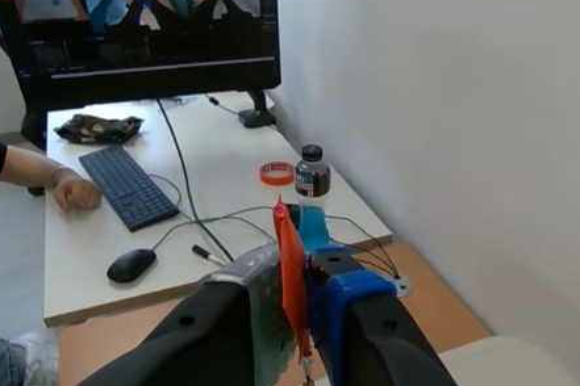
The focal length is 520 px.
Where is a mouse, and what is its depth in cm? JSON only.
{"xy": [133, 261], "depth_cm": 99.2}
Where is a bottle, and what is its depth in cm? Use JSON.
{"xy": [312, 176], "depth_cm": 97.3}
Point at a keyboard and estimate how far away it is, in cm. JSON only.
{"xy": [140, 202], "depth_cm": 117.1}
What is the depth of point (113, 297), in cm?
94.0
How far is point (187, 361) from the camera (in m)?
0.08
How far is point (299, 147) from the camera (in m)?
1.56
